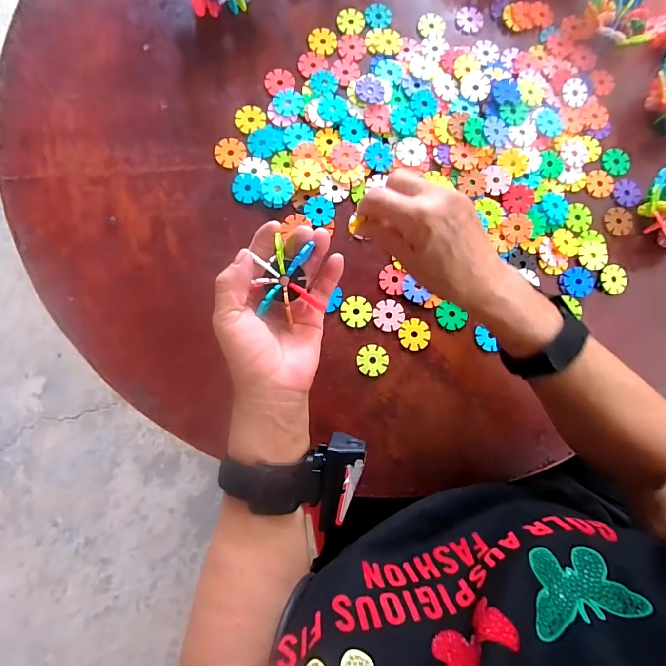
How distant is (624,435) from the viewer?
0.895 ft

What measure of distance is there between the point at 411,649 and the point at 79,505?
0.877m

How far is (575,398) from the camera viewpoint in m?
0.288

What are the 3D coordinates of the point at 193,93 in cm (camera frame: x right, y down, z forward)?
(-14.8, -25.5, 41.3)

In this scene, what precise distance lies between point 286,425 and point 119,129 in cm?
35.6

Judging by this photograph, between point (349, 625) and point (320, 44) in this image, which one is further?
point (320, 44)

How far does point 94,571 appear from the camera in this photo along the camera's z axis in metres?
0.820

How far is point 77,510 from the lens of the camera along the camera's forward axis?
832mm

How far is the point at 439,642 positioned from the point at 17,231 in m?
0.483

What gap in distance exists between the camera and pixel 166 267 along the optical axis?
388 mm

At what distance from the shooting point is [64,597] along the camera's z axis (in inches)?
31.73

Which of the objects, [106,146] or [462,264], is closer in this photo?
[462,264]

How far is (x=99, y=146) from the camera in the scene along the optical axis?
0.398m

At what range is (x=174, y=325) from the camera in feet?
1.250

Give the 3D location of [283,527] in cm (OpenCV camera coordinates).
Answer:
(-3.6, 13.9, 27.9)

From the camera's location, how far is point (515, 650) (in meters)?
0.182

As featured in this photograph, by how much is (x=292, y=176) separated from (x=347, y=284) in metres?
0.125

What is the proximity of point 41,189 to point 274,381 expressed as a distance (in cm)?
32.6

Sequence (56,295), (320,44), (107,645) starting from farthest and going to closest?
(107,645)
(320,44)
(56,295)

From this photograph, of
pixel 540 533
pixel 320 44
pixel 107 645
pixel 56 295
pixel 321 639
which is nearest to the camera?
pixel 321 639

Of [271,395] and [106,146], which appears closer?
[271,395]

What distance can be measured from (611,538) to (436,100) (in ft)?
1.397

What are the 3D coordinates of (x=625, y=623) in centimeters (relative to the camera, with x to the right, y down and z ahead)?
(14.3, 14.2, 19.0)
